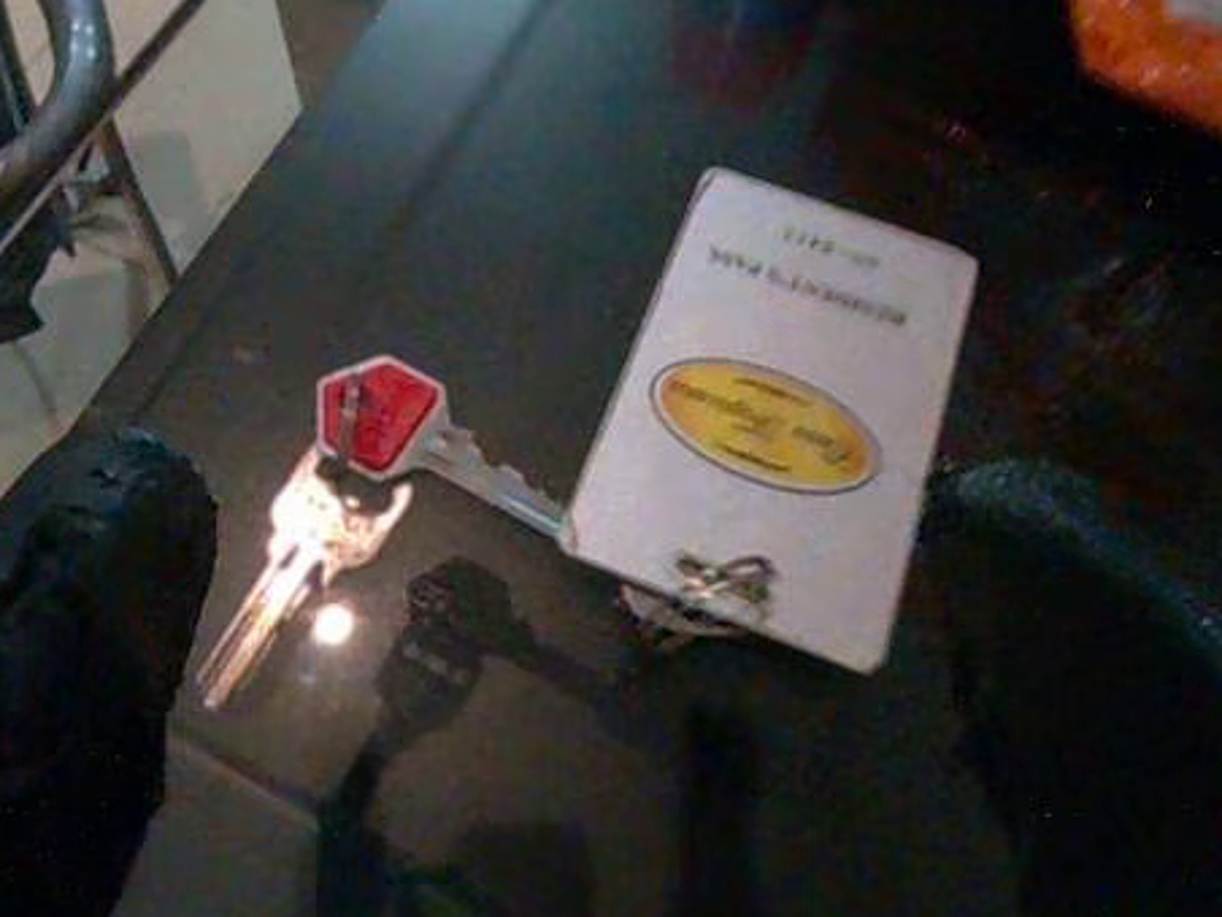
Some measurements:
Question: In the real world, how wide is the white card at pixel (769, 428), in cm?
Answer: It measures about 5.1cm.

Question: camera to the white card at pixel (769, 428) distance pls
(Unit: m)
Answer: 0.175m, roughly.

